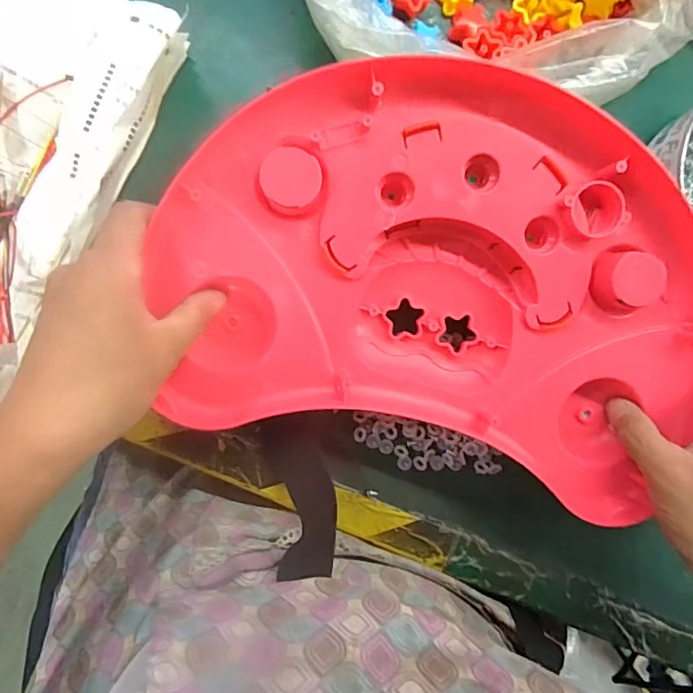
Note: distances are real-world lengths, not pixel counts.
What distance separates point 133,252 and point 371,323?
0.139 meters

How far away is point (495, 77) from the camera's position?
10.92 inches

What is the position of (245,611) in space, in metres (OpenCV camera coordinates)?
(-0.046, 0.119, 0.224)

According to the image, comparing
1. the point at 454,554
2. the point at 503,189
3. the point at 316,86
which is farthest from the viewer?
the point at 454,554

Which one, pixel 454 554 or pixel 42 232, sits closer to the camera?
pixel 42 232

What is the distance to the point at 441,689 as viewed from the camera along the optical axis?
0.639ft

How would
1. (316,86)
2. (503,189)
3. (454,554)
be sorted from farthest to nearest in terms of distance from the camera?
(454,554) → (503,189) → (316,86)

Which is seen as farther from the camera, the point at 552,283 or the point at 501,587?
the point at 501,587

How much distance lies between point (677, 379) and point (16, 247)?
402 millimetres

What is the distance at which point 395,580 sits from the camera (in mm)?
298

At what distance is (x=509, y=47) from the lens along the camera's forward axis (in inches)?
13.22

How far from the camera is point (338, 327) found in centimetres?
29.5

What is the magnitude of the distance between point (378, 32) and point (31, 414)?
28.3cm

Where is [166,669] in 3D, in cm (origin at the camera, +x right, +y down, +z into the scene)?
(-6.9, 12.3, 19.0)

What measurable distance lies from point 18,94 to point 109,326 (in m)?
0.182

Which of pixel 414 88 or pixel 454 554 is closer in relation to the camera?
pixel 414 88

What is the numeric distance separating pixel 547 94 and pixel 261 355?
219 millimetres

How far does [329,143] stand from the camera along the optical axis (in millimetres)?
280

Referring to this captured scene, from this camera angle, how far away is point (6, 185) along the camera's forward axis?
288 mm

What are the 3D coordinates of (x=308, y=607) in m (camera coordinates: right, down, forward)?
(-0.017, 0.118, 0.226)

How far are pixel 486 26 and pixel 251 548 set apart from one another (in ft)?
1.213

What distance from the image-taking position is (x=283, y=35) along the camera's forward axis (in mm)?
343

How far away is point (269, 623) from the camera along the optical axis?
0.217 m
